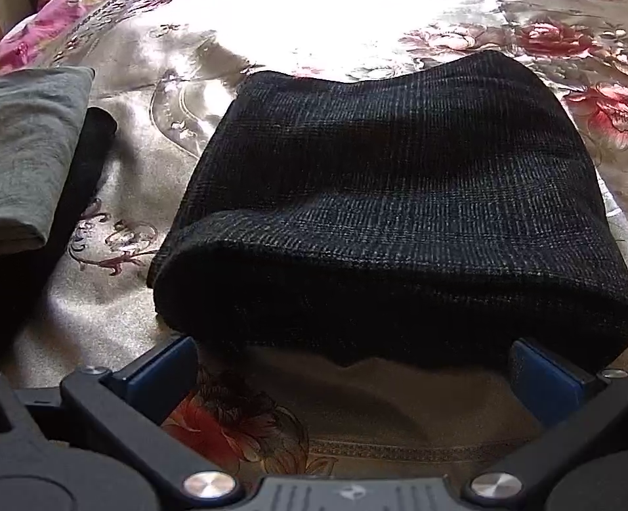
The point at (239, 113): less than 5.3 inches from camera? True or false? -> false
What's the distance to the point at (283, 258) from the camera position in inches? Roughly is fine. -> 7
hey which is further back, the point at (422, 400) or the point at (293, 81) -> point at (293, 81)
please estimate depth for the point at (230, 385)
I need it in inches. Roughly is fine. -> 8
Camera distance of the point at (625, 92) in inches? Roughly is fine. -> 13
